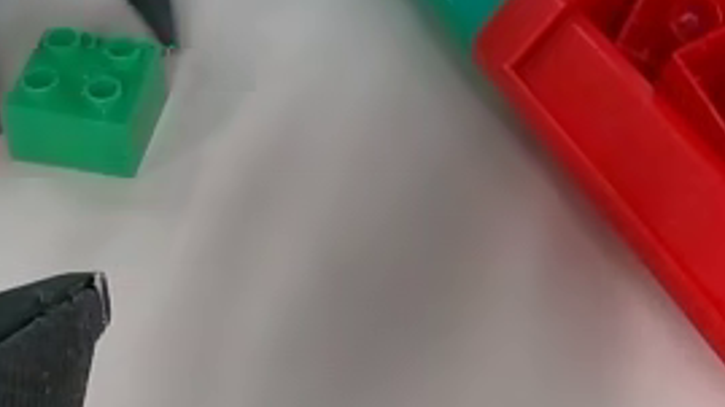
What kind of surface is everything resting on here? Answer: It's a smooth, plain whitish-grey surface.
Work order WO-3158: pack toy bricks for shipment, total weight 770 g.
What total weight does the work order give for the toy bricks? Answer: 770 g
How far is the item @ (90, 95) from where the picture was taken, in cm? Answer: 25.7 cm
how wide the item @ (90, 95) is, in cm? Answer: 3.6 cm
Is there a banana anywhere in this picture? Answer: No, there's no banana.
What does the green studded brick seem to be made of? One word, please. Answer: Plastic
